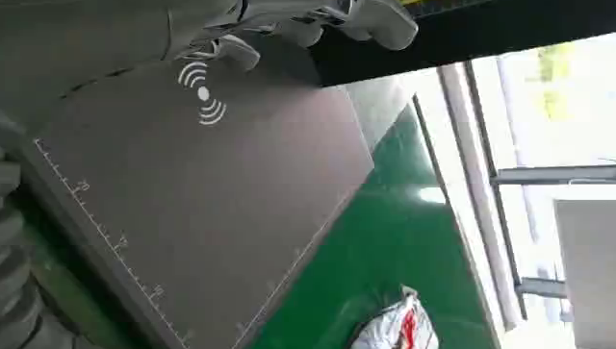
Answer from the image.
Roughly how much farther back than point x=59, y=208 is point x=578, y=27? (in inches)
2.3
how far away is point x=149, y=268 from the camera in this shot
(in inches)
12.1
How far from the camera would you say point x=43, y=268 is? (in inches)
10.3
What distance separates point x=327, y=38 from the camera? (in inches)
17.8
